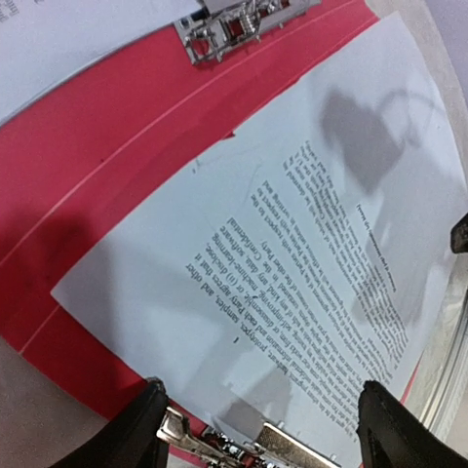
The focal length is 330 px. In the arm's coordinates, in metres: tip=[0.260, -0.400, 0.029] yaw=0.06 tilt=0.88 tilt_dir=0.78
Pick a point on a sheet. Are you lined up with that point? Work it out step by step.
Sheet: at (276, 280)
Where the gripper would land, going straight down: (225, 382)
Gap right in the image ≈ 0.022 m
Gap up in the image ≈ 0.036 m
Image right, in the arm's axes = (cos(yaw), sin(yaw)) = (cos(0.06), sin(0.06)) = (0.998, 0.060)
Image up, in the arm's axes = (-sin(yaw), cos(yaw)) = (-0.060, 0.998)
Move = gap right · image right + gap up · image up = 0.022 · (0.998, 0.060) + 0.036 · (-0.060, 0.998) = (0.020, 0.037) m
Target = tip + move = (0.260, -0.400) + (0.020, 0.037) = (0.280, -0.363) m
Distance to move = √(0.020² + 0.037²) = 0.042 m
Lined up (within 0.02 m)? 0.042 ≥ 0.02, so no
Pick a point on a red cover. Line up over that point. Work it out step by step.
Red cover: at (50, 182)
Where the gripper would land, going straight down: (225, 382)
Gap right in the image ≈ -0.058 m
Gap up in the image ≈ 0.064 m
Image right, in the arm's axes = (cos(yaw), sin(yaw)) = (cos(0.06), sin(0.06)) = (0.998, 0.060)
Image up, in the arm's axes = (-sin(yaw), cos(yaw)) = (-0.060, 0.998)
Move = gap right · image right + gap up · image up = -0.058 · (0.998, 0.060) + 0.064 · (-0.060, 0.998) = (-0.062, 0.060) m
Target = tip + move = (0.260, -0.400) + (-0.062, 0.060) = (0.198, -0.340) m
Distance to move = √((-0.062)² + 0.060²) = 0.086 m
Lined up before moving (within 0.02 m)? 0.086 ≥ 0.02, so no
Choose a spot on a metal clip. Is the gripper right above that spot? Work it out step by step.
Metal clip: at (225, 24)
Where the gripper would land, going straight down: (225, 382)
Gap right in the image ≈ -0.006 m
Gap up in the image ≈ 0.136 m
Image right, in the arm's axes = (cos(yaw), sin(yaw)) = (cos(0.06), sin(0.06)) = (0.998, 0.060)
Image up, in the arm's axes = (-sin(yaw), cos(yaw)) = (-0.060, 0.998)
Move = gap right · image right + gap up · image up = -0.006 · (0.998, 0.060) + 0.136 · (-0.060, 0.998) = (-0.014, 0.135) m
Target = tip + move = (0.260, -0.400) + (-0.014, 0.135) = (0.246, -0.265) m
Distance to move = √((-0.014)² + 0.135²) = 0.136 m
Lined up (within 0.02 m)? 0.136 ≥ 0.02, so no
